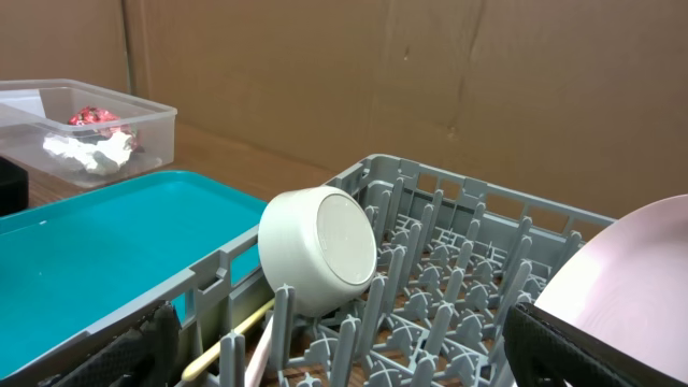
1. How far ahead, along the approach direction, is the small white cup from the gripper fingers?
0.158 meters
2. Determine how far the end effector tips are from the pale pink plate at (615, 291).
0.281 meters
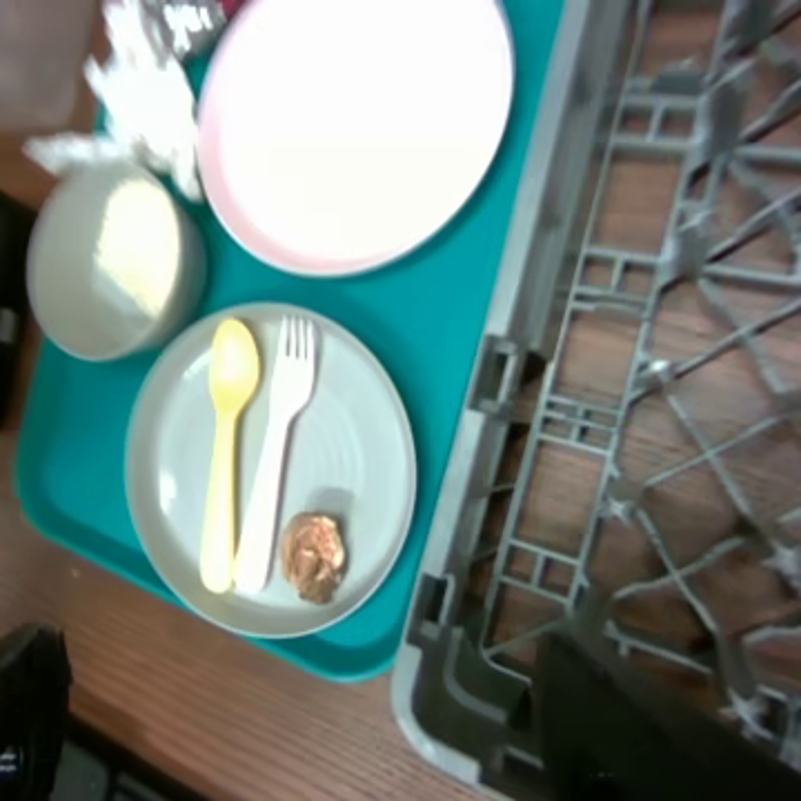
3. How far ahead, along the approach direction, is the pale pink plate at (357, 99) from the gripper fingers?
0.368 meters
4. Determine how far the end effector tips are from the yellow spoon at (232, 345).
0.337 meters
